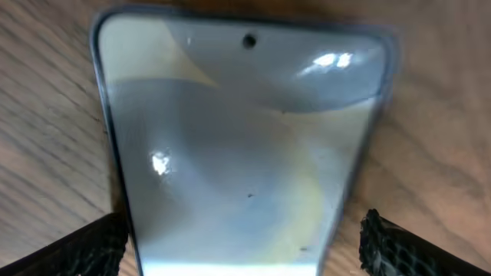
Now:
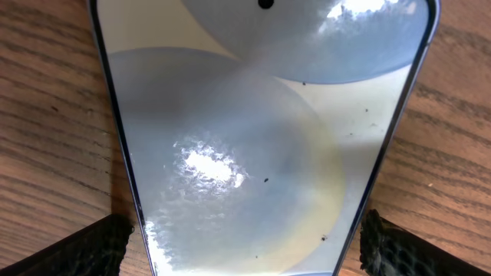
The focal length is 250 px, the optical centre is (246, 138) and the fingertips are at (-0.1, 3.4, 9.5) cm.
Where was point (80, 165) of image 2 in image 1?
[80, 169]
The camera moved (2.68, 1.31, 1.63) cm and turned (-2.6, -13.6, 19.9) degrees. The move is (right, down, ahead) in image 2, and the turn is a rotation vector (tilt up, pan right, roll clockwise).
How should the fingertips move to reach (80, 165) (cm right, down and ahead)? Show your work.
Match in image 1: (80, 169)
Lens distortion: small
With the camera's turn undone = (80, 169) rotated by (2.6, 13.6, -19.9) degrees = (171, 194)
Shift in x = 171 - 80 = 91 px
Pixels from centre = 171 - 246 = -75 px
Depth = (focal length * move right - pixels from centre * move ahead) / shift = (250 * 2.68 - (-75) * 1.63) / 91 = (670 - (-122.25)) / 91 = 792.25 / 91 = 8.7 cm
Right of the camera = (x - centre x) * depth / focal length = (80 - 246) * 8.7 / 250 = -5.8 cm
Down from the camera = (y - centre y) * depth / focal length = (165 - 138) * 8.7 / 250 = 0.9 cm
Offset = (right, down, depth) - fingertips = (-5.8, 0.9, 8.7) - (-0.1, 3.4, 9.5) = (-5.7, -2.5, -0.8) cm
Would closing now pinch that exact spot? no
